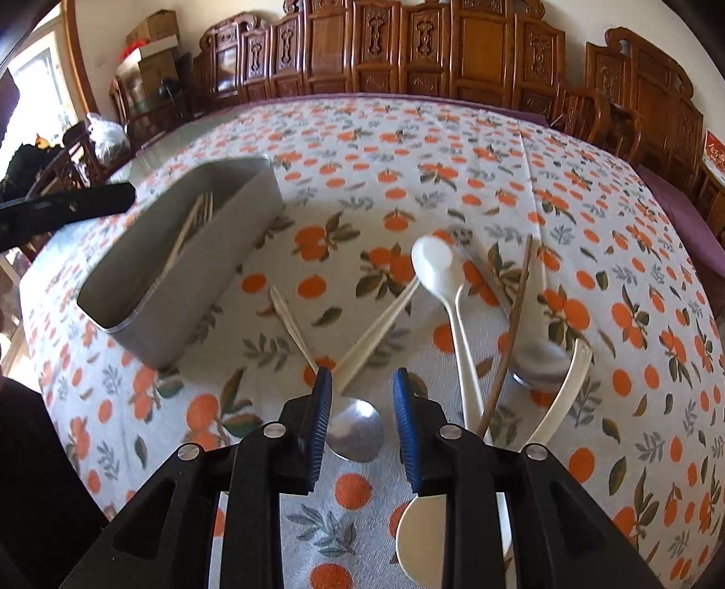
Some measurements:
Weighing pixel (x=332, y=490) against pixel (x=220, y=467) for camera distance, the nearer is pixel (x=220, y=467).
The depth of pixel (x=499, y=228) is 232 mm.
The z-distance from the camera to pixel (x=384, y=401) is 148 mm.
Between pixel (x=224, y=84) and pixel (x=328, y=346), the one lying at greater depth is pixel (x=224, y=84).
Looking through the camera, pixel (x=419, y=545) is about 94 mm away.
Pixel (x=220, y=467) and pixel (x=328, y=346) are 111 mm apart.
